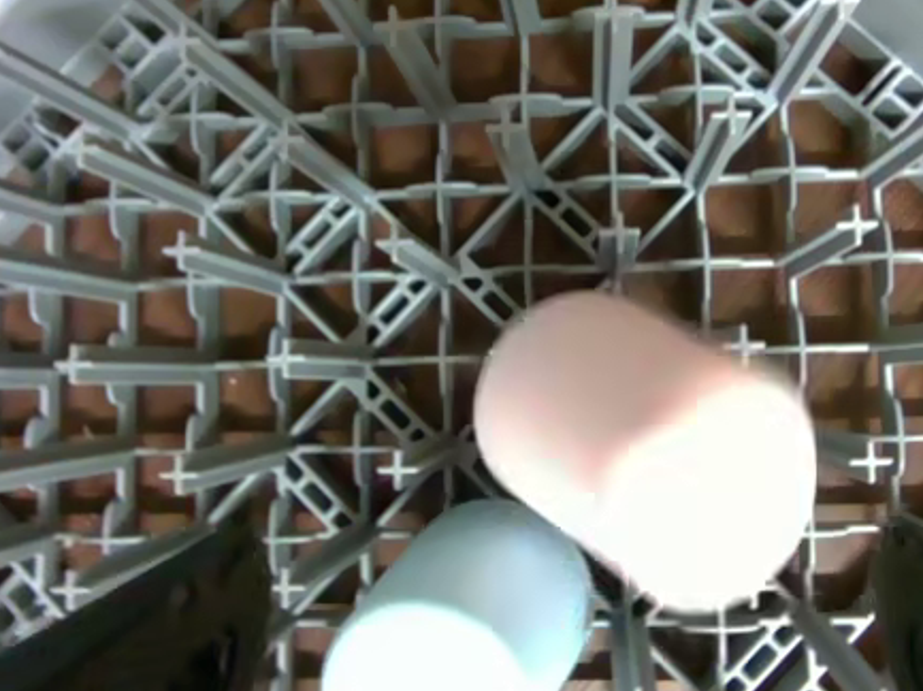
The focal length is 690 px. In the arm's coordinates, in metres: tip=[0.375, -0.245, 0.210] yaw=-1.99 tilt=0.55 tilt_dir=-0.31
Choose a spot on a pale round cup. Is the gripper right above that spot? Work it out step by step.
Pale round cup: at (463, 636)
Spot straight below the gripper: (589, 461)
Gap right in the picture ~ -0.030 m
Gap up in the picture ~ -0.036 m
Picture right, in the arm's axes = (cos(yaw), sin(yaw)) = (cos(-1.99), sin(-1.99)) = (-0.407, -0.913)
Picture up, in the arm's axes = (-sin(yaw), cos(yaw)) = (0.913, -0.407)
Move = gap right * picture right + gap up * picture up = -0.030 * (-0.407, -0.913) + (-0.036) * (0.913, -0.407) = (-0.021, 0.042) m
New position = tip + move = (0.375, -0.245) + (-0.021, 0.042) = (0.354, -0.203) m
Length of the move = sqrt((-0.021)**2 + 0.042**2) = 0.047 m
Lined up (within 0.02 m)? 0.047 >= 0.02, so no
